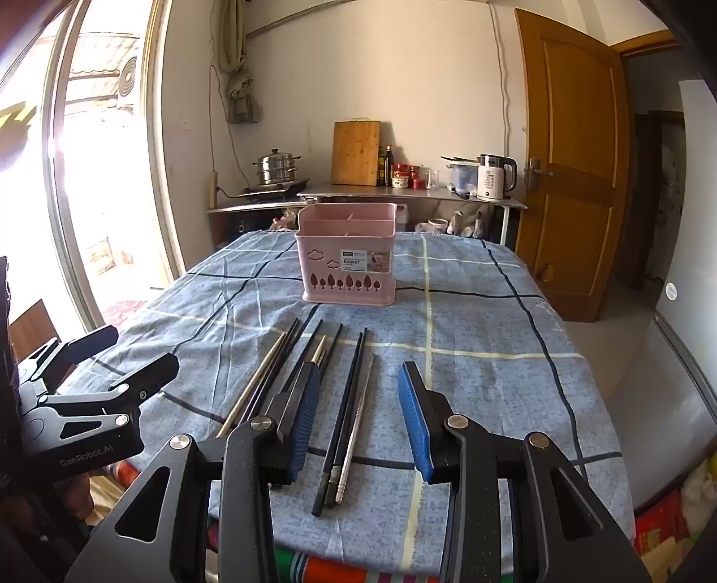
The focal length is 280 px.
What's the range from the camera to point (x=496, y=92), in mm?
About 1207 mm
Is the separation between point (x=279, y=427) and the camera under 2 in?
No
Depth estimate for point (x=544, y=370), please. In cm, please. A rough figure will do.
About 27 cm
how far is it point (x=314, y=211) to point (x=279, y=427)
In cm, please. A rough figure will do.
About 42 cm
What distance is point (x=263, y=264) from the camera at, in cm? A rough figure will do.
About 57 cm
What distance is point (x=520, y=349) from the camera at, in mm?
About 308 mm
